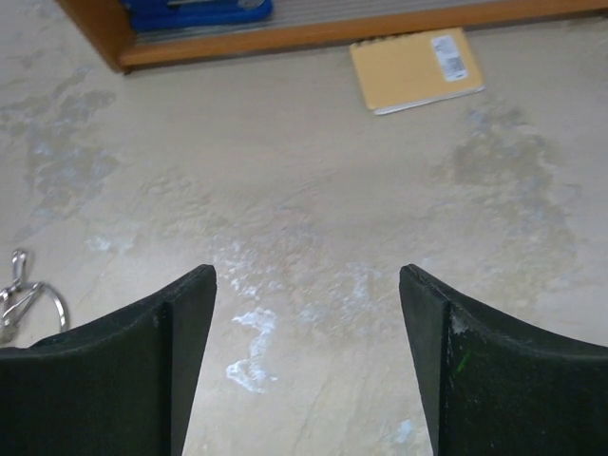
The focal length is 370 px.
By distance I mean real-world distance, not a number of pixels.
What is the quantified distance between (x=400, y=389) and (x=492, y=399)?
19.5 centimetres

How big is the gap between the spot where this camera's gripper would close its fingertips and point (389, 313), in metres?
0.142

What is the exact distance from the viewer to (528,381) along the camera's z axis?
0.062 metres

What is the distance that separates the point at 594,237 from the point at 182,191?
13.04 inches

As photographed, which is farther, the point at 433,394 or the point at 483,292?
the point at 483,292

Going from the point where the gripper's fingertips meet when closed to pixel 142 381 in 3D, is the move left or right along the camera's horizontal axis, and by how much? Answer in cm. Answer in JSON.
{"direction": "left", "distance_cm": 3.7}

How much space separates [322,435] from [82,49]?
460mm

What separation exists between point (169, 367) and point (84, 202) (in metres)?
0.299

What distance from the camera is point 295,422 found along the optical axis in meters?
0.253

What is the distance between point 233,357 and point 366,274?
0.383 feet

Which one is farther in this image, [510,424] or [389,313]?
[389,313]

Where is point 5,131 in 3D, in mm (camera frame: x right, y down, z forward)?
(-315, -105, 380)

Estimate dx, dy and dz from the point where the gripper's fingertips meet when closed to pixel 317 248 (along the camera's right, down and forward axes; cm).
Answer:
(0.7, -0.4, 14.7)

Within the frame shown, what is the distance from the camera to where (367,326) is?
0.887 ft

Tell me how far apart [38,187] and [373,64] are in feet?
1.104

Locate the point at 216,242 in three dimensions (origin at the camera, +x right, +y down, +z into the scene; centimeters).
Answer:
(-7.8, 0.8, 30.8)

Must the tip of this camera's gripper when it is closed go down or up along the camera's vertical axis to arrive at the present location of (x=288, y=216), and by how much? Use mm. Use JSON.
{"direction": "up", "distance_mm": 30}

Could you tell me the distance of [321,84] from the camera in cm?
35.4

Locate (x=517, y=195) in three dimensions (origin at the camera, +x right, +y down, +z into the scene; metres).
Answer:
(0.163, -0.030, 0.292)

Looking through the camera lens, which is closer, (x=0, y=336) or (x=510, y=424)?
(x=510, y=424)

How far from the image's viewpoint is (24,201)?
346mm

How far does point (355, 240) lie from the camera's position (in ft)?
0.967

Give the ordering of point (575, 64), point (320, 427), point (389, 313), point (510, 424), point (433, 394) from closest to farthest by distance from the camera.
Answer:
point (510, 424)
point (433, 394)
point (320, 427)
point (389, 313)
point (575, 64)

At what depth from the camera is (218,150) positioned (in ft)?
1.118

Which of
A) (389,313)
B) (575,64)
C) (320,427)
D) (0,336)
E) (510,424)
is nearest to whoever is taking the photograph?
(510,424)

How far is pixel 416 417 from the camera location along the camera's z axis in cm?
24.6

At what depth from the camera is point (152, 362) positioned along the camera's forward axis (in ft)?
0.293
